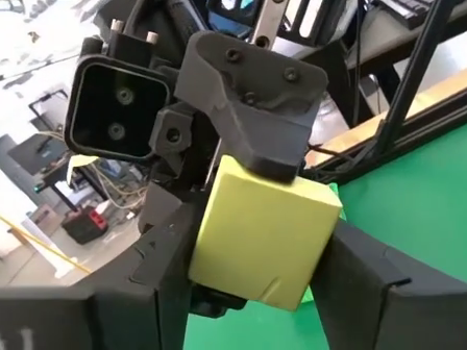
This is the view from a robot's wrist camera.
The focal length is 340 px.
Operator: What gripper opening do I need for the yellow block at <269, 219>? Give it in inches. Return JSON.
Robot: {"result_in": 1.2}
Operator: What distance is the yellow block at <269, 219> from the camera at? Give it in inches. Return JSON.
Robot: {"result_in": 3.2}
